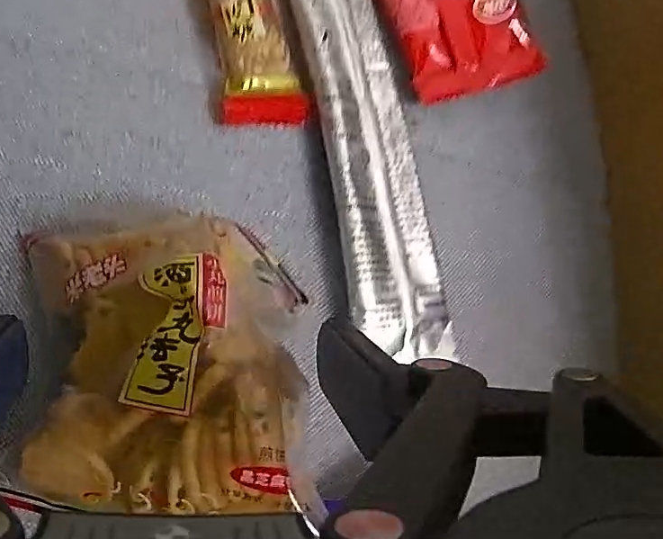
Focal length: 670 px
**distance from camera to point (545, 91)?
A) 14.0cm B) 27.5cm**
B

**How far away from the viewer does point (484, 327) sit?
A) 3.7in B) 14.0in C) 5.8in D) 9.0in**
D

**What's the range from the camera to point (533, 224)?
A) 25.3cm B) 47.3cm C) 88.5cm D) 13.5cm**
A

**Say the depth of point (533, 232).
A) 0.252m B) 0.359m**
A

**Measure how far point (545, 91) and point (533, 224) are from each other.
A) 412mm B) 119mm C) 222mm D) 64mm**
D

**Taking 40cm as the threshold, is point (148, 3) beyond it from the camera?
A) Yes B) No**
B

